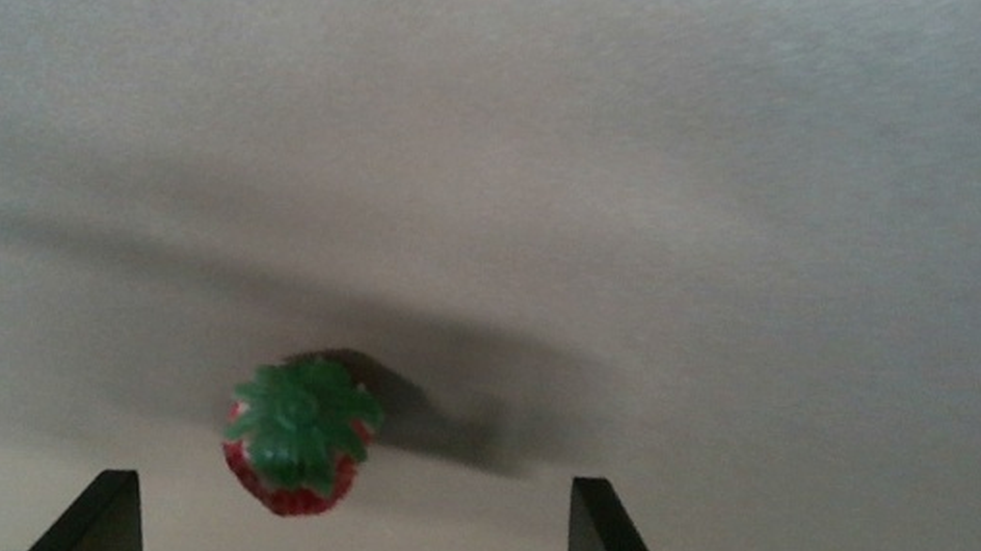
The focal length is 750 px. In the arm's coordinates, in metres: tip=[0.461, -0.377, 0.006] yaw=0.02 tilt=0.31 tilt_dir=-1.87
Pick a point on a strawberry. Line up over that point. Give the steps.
Strawberry: pixel (305, 422)
Where the gripper would land: (363, 485)
Error right in the image ~ -0.009 m
Error up in the image ~ 0.025 m
Image right, in the arm's axes = (cos(yaw), sin(yaw)) = (cos(0.02), sin(0.02)) = (1.000, 0.020)
Image up, in the arm's axes = (-sin(yaw), cos(yaw)) = (-0.020, 1.000)
Move = error right * image right + error up * image up = -0.009 * (1.000, 0.020) + 0.025 * (-0.020, 1.000) = (-0.009, 0.025) m
New position = tip + move = (0.461, -0.377) + (-0.009, 0.025) = (0.452, -0.352) m
Distance to move = sqrt((-0.009)**2 + 0.025**2) = 0.027 m
Lined up before moving (within 0.02 m)? 0.027 >= 0.02, so no
